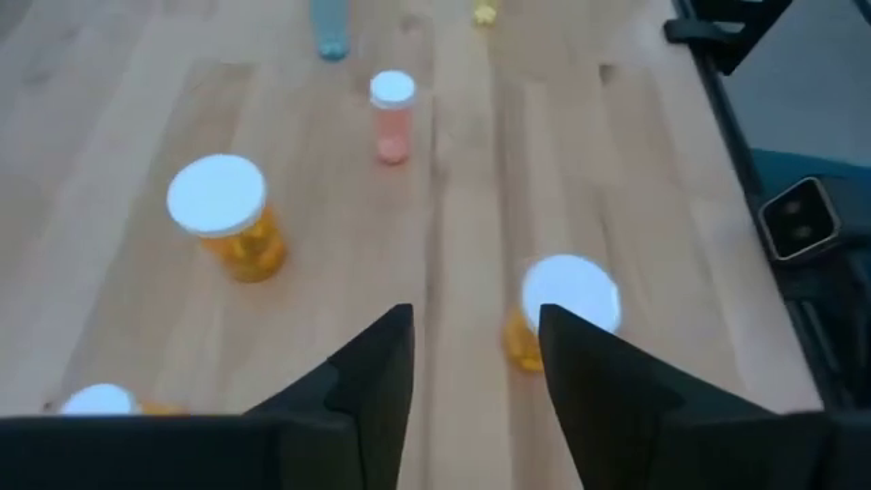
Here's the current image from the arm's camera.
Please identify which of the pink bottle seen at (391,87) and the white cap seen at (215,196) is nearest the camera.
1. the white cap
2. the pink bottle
1.
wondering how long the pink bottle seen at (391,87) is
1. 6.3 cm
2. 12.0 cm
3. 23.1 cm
1.
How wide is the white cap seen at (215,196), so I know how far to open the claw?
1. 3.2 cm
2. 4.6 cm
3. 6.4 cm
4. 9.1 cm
2.
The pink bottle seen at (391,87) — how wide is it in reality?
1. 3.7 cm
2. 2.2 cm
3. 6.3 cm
2.
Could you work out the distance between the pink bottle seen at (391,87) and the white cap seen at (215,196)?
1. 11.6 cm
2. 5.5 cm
1.
